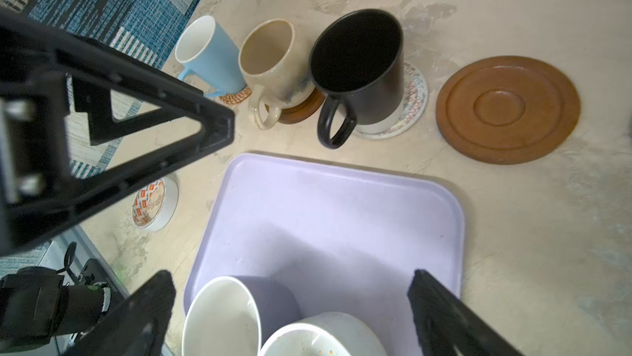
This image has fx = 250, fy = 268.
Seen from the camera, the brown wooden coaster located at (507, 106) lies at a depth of 246 millimetres.
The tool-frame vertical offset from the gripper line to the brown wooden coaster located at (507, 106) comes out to 11 millimetres up.
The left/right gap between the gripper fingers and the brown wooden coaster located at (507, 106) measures 213 millimetres right.
